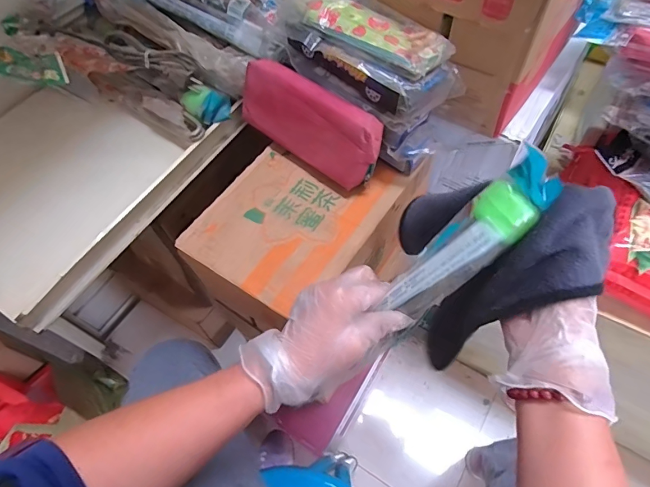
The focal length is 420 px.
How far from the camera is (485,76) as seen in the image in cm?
46.6

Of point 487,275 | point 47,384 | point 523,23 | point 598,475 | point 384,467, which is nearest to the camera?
point 598,475

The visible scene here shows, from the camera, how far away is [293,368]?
0.330 metres

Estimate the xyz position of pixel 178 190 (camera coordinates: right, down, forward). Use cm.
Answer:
(-19.2, -7.0, 54.5)

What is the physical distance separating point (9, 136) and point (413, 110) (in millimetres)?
576

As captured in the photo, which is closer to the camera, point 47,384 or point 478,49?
point 478,49

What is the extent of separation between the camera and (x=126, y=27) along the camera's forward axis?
623 mm

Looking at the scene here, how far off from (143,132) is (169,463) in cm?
42.5

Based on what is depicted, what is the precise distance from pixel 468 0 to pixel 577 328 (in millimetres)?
333

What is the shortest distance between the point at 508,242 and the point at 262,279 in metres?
0.256

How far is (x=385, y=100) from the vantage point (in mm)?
456

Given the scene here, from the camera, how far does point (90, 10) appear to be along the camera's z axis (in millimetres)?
654

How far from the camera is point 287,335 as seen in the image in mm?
349

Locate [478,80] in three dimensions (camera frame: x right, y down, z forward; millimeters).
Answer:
(175, -186, 473)

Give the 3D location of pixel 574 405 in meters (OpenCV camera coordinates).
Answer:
(0.166, 0.108, 0.276)

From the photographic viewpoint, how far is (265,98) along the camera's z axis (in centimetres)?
53.9

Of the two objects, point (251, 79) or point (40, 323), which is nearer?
point (40, 323)

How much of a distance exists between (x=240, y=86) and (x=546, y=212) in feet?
1.317

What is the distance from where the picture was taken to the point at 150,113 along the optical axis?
22.04 inches

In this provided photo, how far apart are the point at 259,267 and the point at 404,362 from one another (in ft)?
2.354

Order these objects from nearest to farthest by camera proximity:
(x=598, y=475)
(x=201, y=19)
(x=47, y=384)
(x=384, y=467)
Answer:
(x=598, y=475), (x=201, y=19), (x=47, y=384), (x=384, y=467)

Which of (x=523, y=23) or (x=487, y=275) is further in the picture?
(x=523, y=23)

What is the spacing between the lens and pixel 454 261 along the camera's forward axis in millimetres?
327
